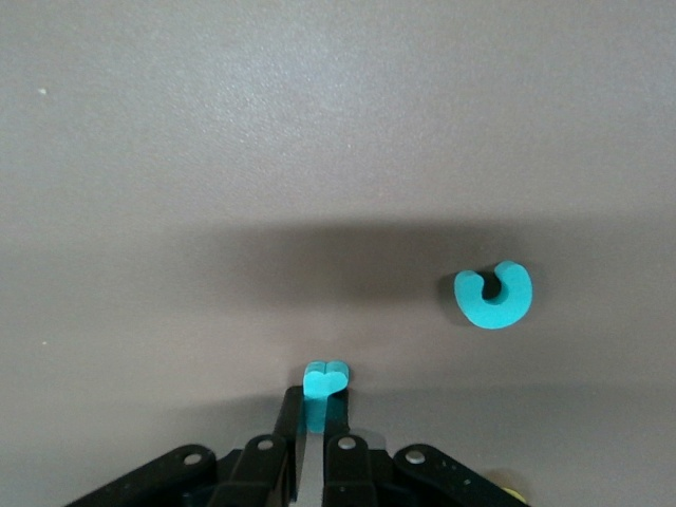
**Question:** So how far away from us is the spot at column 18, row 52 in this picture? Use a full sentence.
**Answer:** The depth of the spot at column 18, row 52 is 5.3 in.

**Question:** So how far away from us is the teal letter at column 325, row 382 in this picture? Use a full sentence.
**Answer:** The depth of the teal letter at column 325, row 382 is 5.9 in.

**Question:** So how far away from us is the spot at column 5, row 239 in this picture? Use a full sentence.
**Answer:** The depth of the spot at column 5, row 239 is 5.8 in.

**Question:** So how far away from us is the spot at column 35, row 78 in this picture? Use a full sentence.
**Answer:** The depth of the spot at column 35, row 78 is 5.3 in.

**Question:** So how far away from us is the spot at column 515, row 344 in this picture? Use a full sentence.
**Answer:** The depth of the spot at column 515, row 344 is 5.9 in.

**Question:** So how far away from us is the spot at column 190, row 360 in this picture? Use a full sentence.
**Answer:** The depth of the spot at column 190, row 360 is 6.1 in.

